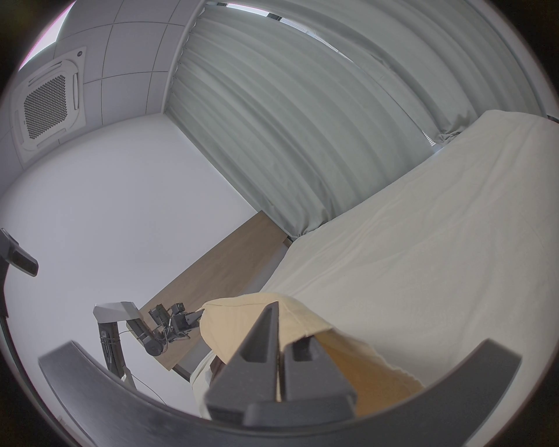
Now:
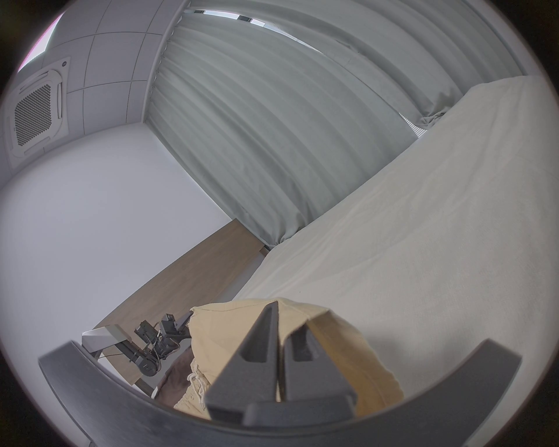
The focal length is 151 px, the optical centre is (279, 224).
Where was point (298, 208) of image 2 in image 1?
[323, 204]
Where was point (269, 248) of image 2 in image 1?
[292, 239]
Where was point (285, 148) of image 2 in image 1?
[316, 150]
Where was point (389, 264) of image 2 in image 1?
[411, 257]
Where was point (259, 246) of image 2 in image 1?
[283, 237]
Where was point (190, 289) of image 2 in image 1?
[225, 276]
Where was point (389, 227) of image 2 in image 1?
[410, 232]
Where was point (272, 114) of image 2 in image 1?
[305, 117]
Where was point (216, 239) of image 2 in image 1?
[245, 230]
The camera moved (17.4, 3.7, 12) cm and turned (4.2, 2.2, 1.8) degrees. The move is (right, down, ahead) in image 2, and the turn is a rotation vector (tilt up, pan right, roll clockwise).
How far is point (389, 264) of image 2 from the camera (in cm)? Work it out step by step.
Match in image 1: (411, 257)
Lens distortion: too large to triangulate
Depth by eye ≈ 23.0 cm
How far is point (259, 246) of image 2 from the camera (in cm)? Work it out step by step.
Match in image 1: (283, 237)
Lens distortion: small
With the camera's turn undone = (283, 237) rotated by (-4.2, -2.2, -1.8) degrees = (278, 248)
Parallax in x = 278 − 259 = 19 px
Pixels from centre = 278 − 279 = -1 px
Depth = (focal length × move right − pixels from centre × move ahead) ÷ parallax = (151 × 17.4 − (-1) × 12) ÷ 19 = (2627.4 − (-12)) ÷ 19 = 2639.4 ÷ 19 = 138.9 cm
